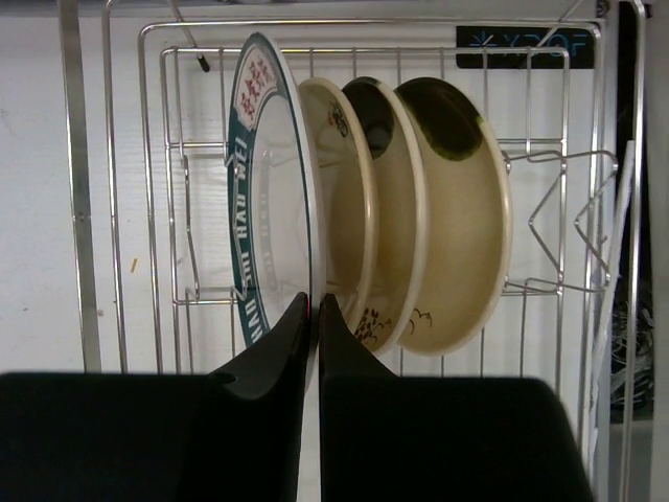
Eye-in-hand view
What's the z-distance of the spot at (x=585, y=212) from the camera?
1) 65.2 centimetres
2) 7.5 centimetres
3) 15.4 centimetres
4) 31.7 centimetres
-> 4)
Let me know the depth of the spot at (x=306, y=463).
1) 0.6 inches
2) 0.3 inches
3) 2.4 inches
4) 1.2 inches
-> 3)
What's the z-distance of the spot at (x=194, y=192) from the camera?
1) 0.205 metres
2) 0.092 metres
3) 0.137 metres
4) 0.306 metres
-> 4)
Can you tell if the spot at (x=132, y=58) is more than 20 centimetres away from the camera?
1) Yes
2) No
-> 1)
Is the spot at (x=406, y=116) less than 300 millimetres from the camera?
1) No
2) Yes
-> 2)
